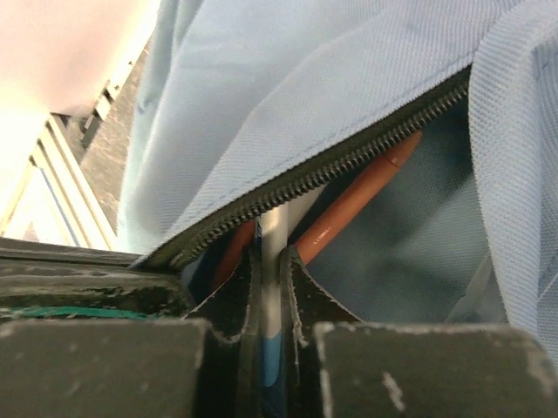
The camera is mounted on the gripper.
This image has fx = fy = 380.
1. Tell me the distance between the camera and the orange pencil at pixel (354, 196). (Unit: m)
About 0.155m
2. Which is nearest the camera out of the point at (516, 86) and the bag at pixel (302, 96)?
The point at (516, 86)
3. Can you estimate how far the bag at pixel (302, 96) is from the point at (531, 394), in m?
About 0.094m
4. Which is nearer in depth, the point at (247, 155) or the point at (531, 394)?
The point at (531, 394)
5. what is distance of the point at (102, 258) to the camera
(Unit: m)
About 0.100m
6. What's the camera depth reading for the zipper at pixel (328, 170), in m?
About 0.098m
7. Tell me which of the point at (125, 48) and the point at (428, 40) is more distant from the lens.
The point at (125, 48)
